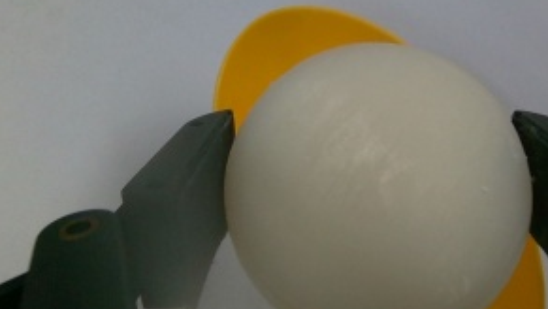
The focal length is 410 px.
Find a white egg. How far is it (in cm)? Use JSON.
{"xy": [379, 185], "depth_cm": 7.1}
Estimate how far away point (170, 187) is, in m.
0.066
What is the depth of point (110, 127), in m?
0.193
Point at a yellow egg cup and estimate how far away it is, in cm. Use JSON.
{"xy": [296, 31], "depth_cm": 14.0}
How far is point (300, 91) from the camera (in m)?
0.081
